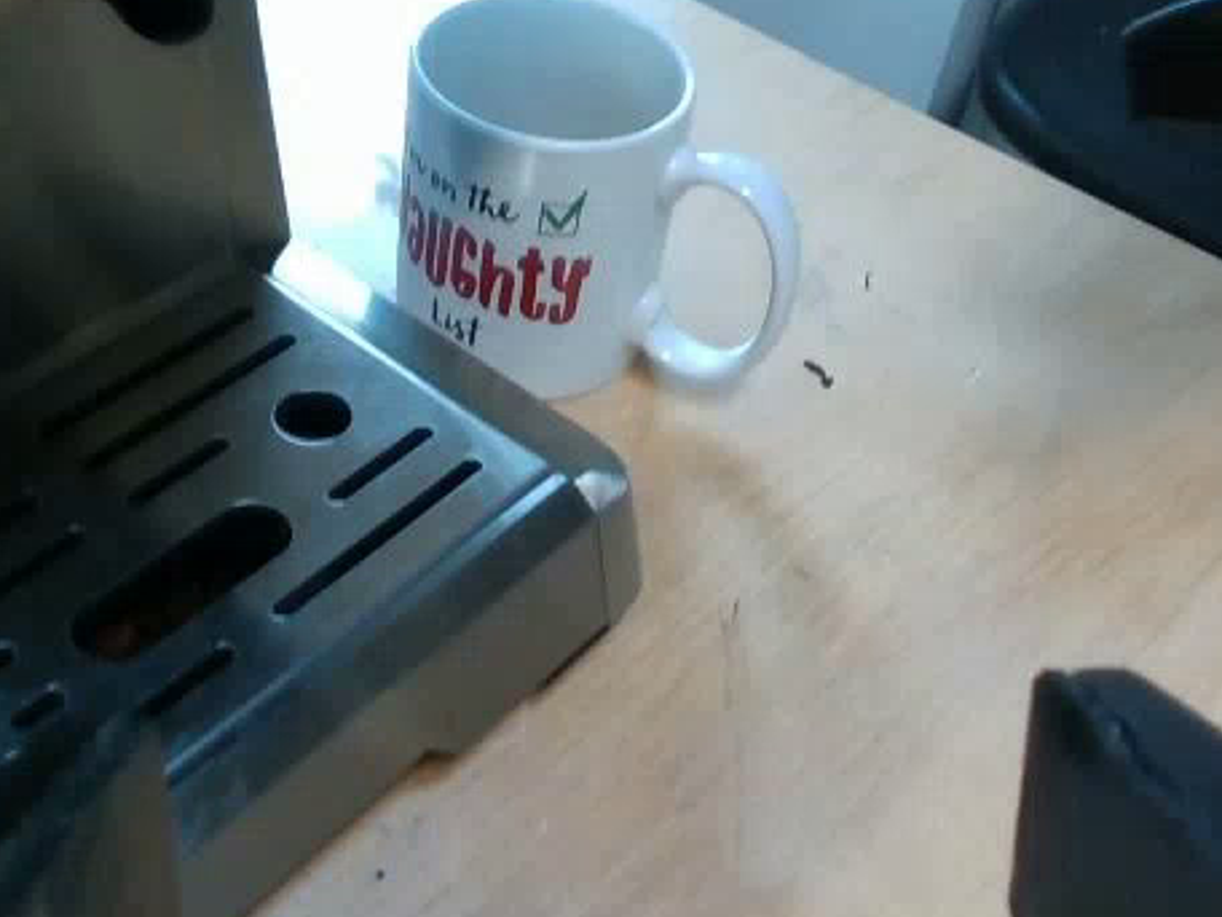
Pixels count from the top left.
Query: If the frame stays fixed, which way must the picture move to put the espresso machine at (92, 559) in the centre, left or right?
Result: right
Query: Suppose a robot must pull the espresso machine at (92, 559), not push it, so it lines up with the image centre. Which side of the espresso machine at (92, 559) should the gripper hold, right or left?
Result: right
